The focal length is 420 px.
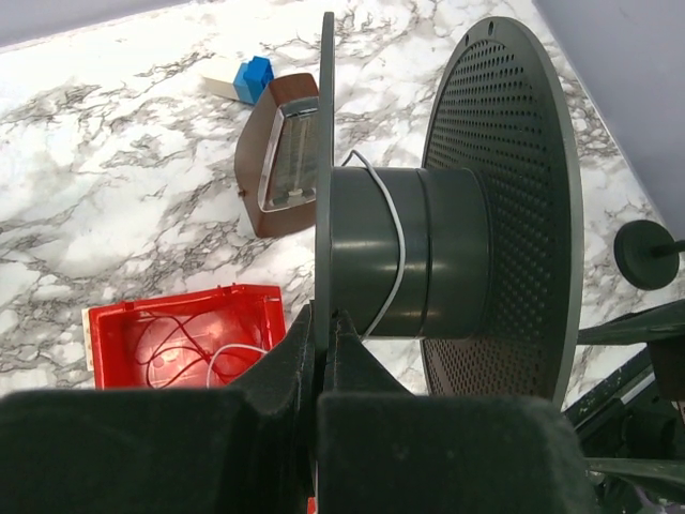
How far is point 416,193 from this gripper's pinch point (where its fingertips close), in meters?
0.059

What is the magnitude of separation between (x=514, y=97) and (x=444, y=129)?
0.069 metres

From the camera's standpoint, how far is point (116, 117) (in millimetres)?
490

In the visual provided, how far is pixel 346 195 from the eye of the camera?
16.2 cm

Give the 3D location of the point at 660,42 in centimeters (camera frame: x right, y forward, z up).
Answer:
(46.1, 60.6, 32.1)

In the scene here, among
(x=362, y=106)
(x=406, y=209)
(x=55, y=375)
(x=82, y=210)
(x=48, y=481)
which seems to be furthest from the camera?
(x=362, y=106)

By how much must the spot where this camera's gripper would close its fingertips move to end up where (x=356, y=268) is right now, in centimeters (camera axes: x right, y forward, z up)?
(1.1, 0.6, 1.6)

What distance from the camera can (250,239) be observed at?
50.2cm

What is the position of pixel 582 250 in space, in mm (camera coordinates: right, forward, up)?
(60, 105, 3)

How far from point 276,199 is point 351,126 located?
186 millimetres

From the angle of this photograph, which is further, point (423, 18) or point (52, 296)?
point (423, 18)

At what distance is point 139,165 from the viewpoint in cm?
48.7

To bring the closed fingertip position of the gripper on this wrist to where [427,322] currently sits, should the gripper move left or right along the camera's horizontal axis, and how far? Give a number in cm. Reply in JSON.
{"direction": "right", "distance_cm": 3.9}

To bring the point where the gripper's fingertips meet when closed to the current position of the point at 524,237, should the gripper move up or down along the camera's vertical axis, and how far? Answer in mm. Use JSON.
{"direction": "up", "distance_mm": 26}

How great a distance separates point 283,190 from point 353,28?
0.317m

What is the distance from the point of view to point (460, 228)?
156mm

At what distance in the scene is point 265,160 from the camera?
381mm

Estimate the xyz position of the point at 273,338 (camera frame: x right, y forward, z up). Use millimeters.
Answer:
(-77, 449, -82)

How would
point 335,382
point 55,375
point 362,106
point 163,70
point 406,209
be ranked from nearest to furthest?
point 335,382
point 406,209
point 55,375
point 163,70
point 362,106

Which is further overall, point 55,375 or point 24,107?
point 24,107

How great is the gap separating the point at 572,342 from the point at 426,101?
55.6cm

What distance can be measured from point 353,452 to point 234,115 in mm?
552

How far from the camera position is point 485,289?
0.155 meters

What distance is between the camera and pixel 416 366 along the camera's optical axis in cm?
52.3

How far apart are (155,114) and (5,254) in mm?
223

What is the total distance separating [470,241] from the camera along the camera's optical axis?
0.155 metres
